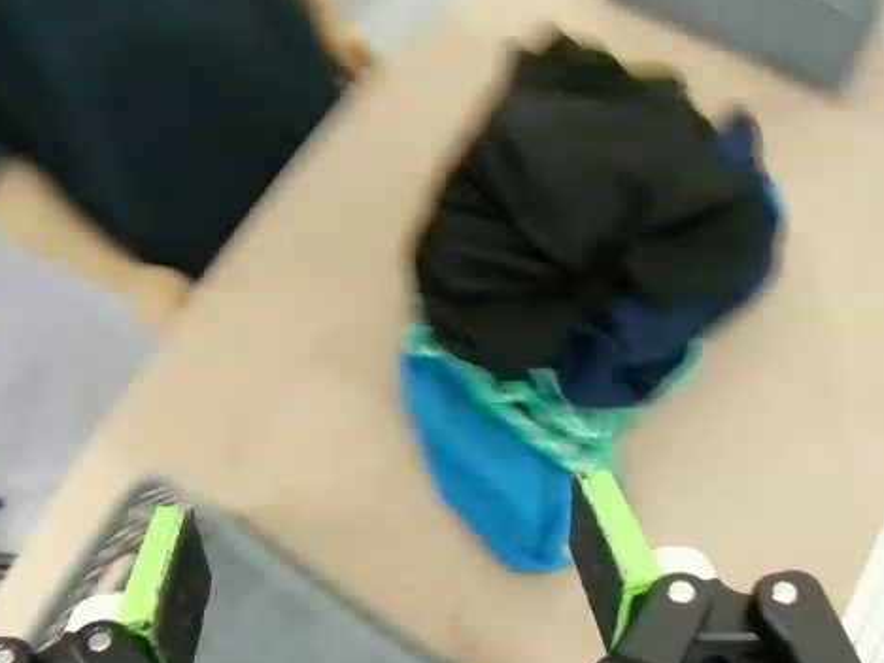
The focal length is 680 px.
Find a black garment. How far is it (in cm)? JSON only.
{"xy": [595, 193], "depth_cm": 36.7}
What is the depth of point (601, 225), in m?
0.359
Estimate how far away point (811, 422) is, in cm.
44.7
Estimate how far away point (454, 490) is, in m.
0.457
